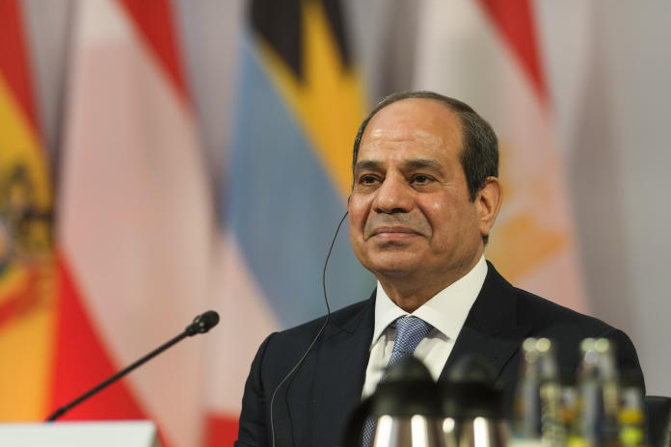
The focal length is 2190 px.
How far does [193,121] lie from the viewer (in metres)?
7.57

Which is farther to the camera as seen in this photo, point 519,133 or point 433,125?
point 519,133

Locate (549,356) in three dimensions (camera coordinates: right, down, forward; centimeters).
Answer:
(24, 15, 246)

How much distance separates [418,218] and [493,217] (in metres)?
0.31

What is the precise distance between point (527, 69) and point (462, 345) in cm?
287

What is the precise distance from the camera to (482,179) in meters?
4.91

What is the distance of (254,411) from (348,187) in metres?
2.64

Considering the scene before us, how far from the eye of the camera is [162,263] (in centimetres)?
738

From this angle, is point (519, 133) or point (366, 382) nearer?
point (366, 382)

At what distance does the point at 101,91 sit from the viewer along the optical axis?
289 inches

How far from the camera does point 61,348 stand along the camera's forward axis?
7.16 m

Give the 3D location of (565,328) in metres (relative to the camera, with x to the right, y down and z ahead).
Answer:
(0.47, 0.22, 4.46)

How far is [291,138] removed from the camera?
729cm

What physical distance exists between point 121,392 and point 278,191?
84 cm

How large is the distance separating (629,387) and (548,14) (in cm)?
555

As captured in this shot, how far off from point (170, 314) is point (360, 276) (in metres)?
0.66

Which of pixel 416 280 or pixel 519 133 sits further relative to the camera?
pixel 519 133

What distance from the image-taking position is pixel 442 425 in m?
2.46

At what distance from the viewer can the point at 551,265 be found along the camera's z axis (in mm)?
6957

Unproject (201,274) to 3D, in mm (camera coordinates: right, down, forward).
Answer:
(-459, 174, 7537)

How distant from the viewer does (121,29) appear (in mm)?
7423
